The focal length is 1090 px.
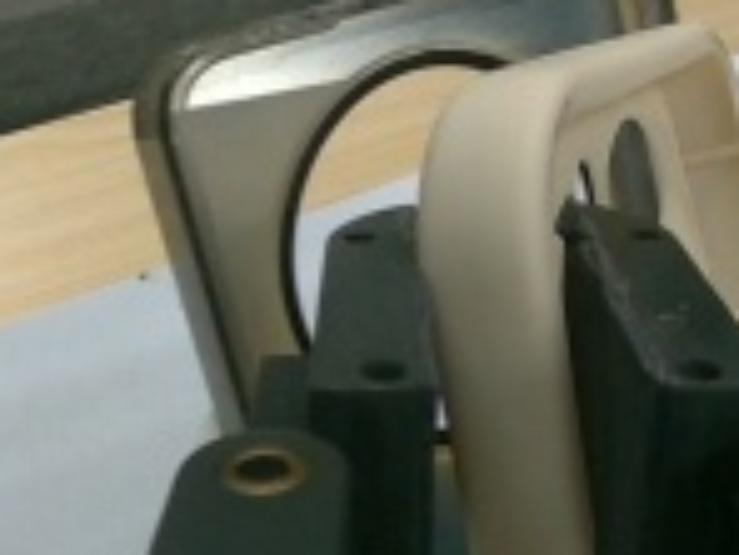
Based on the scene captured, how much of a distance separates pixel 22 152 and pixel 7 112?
1106 mm

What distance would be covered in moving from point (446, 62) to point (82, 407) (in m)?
0.146

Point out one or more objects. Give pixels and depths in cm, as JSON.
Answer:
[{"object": "cream case", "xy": [511, 337], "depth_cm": 8.9}, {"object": "grey metal-rimmed panel", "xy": [252, 187], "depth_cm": 12.3}]

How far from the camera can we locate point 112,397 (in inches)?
9.99

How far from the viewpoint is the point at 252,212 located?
11.6 cm

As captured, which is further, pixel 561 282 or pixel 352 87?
pixel 352 87

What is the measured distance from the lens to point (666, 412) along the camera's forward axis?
7.3 cm

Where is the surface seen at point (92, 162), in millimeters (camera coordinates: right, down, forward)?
(-88, -37, 346)

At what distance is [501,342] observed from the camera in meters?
0.089

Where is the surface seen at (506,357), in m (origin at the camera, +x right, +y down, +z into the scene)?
(0.011, 0.006, 0.089)

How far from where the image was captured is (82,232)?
1.061 feet

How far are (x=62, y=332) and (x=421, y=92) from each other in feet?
0.571

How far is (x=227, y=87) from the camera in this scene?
12.4cm

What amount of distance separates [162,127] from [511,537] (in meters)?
0.058

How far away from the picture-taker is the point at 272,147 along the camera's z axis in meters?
0.126

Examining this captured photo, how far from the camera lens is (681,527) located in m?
0.076
